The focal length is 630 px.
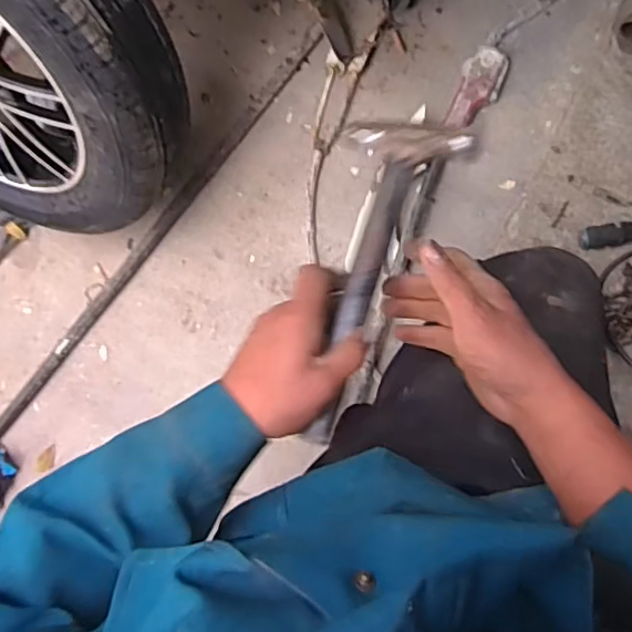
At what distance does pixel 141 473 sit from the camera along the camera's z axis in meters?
0.436

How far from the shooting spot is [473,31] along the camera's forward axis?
815 millimetres

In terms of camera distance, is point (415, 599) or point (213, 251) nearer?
point (415, 599)

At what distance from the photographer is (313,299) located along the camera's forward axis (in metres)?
0.473

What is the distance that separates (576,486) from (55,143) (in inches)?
29.03

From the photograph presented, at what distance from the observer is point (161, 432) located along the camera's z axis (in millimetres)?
447

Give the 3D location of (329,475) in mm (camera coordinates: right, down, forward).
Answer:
(11, 130, 514)

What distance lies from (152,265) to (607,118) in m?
0.690

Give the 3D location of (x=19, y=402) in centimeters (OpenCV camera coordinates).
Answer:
(-50.6, 14.7, 108.7)

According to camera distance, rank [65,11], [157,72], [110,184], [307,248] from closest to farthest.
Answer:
[65,11] → [157,72] → [110,184] → [307,248]

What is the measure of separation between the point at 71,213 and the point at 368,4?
0.500m

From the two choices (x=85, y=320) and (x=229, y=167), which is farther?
(x=85, y=320)

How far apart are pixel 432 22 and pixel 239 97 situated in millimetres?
301

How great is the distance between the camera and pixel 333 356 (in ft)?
1.500

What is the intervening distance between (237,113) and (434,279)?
1.960 ft

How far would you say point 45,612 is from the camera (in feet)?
1.317

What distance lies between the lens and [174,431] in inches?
17.45

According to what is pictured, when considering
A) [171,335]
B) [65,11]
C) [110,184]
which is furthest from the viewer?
[171,335]

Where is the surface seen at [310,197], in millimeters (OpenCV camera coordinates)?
(-8, -170, 897)

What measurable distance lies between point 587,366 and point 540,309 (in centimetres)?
7.3

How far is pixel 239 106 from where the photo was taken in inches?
37.08

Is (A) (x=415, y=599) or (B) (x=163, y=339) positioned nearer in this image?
(A) (x=415, y=599)

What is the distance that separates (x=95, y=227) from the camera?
917mm
